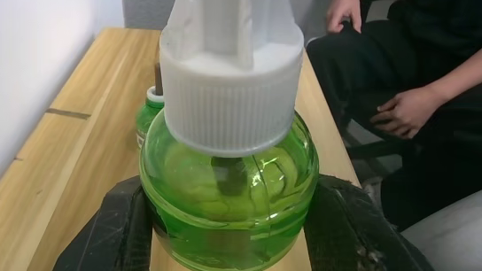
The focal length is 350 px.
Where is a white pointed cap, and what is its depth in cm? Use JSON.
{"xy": [232, 38], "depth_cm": 5.7}
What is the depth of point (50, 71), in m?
0.36
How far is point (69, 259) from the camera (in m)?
0.06
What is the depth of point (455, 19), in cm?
83.0
